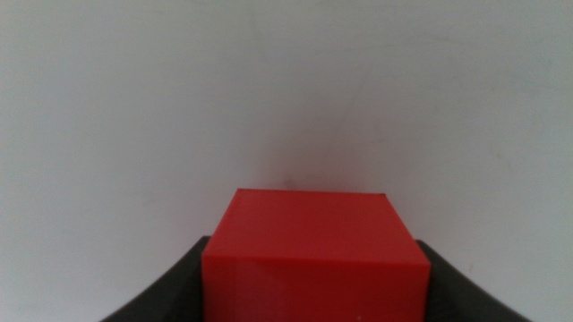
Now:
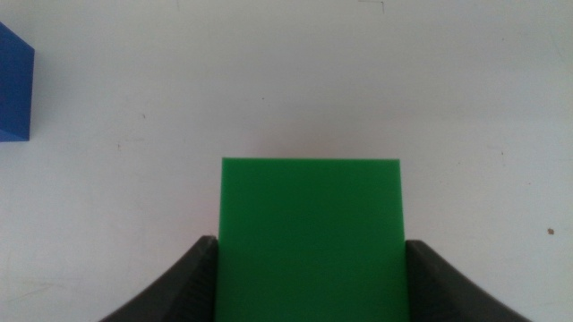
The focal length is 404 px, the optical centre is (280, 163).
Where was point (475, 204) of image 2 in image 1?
[128, 249]
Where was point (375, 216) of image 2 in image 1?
moved
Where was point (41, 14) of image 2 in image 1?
out of view
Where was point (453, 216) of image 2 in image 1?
[97, 262]
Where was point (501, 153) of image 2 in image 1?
[173, 184]
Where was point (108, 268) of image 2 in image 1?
out of view
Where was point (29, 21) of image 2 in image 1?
out of view
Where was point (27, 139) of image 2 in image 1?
out of view
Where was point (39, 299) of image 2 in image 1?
out of view
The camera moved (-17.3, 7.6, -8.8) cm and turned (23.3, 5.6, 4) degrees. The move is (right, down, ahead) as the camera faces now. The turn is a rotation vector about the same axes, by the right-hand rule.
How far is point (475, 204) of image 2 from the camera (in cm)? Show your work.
Same point in image 1: (128, 249)
Lens distortion: small
With the camera's turn undone = (128, 249) rotated by (-23.3, -5.6, -4) degrees = (57, 476)
Shift in x = 57 − 475 = -418 px
Pixels from centre = 57 − 280 = -223 px
Depth = (focal length × move right − pixels from centre × move ahead) / shift = (404 × (-17.3) − (-223) × (-8.8)) / (-418) = (-6989.2 − 1962.4) / (-418) = -8951.6 / (-418) = 21.4 cm
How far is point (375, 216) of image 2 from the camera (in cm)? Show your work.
Same point in image 1: it moved, so can't triangulate
Depth ≈ 11.9 cm
